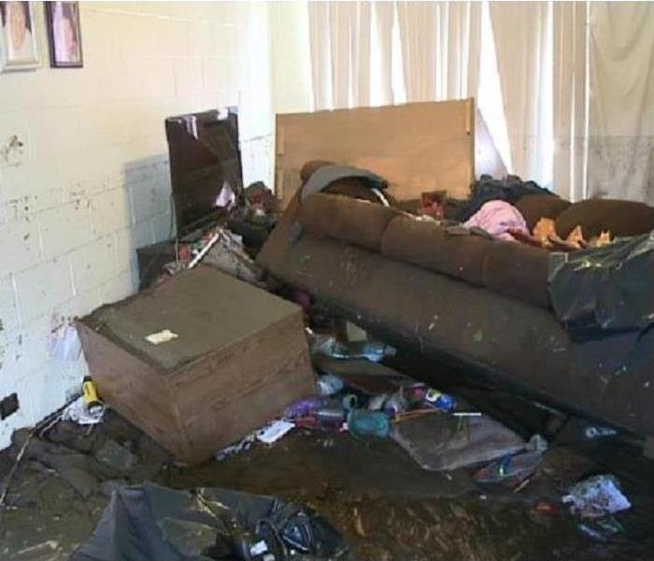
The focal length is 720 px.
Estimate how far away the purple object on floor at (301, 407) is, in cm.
284.0
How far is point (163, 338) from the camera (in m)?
2.693
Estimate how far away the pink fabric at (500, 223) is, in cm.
323.4
